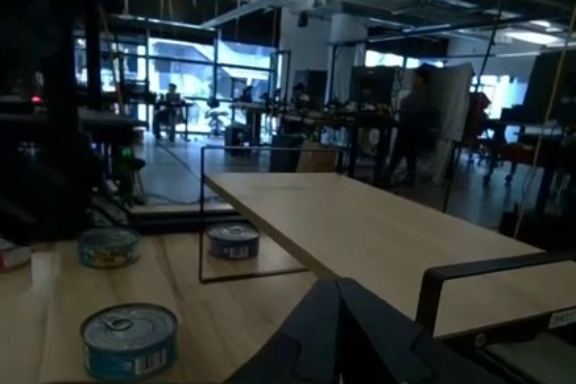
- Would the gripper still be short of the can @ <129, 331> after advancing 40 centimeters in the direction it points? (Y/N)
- N.
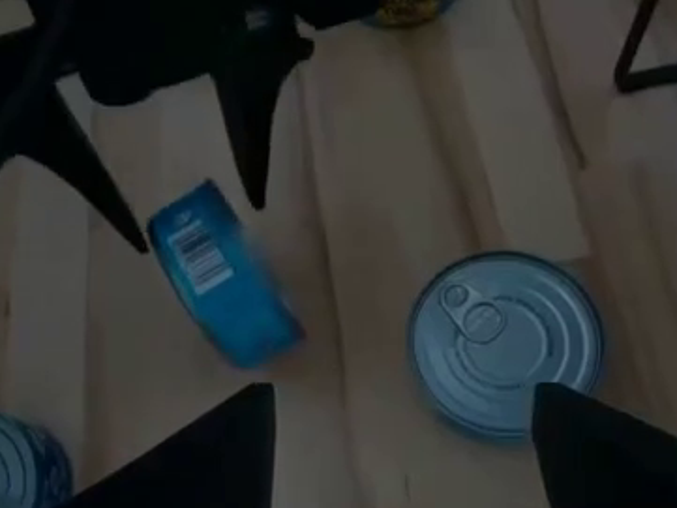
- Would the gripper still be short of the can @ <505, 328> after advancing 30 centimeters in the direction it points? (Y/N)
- N.
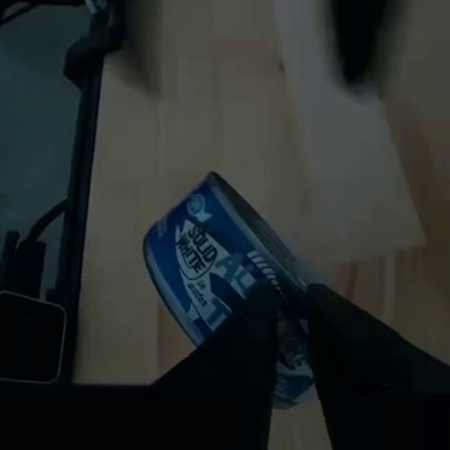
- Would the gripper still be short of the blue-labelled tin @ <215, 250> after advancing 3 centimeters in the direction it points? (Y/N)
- N.
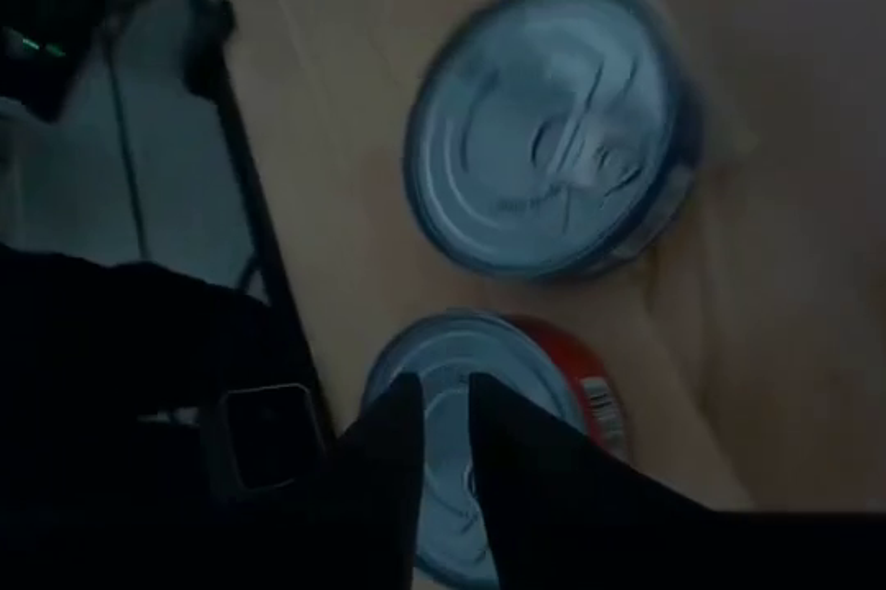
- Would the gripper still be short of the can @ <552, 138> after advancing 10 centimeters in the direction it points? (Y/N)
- N.
